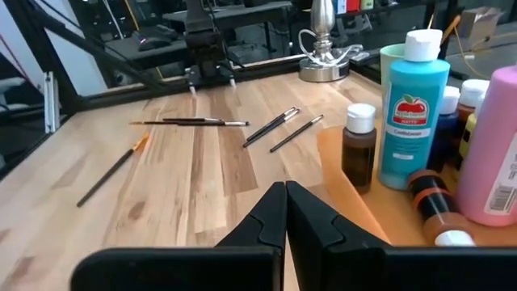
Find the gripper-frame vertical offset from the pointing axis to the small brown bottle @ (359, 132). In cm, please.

2.4cm down.

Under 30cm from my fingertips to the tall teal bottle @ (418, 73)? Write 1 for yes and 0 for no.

1

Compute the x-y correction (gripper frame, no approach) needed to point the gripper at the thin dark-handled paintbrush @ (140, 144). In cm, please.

23.5cm to the left, 10.9cm down.

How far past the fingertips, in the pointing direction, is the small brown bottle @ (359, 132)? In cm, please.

Approximately 15.1cm.

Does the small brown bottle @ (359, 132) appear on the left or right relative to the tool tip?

Right.

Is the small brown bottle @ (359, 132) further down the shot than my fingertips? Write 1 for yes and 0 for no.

0.

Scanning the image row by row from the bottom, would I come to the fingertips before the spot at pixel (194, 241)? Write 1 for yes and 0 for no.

0.

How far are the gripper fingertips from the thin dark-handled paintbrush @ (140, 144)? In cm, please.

Approximately 43.5cm.

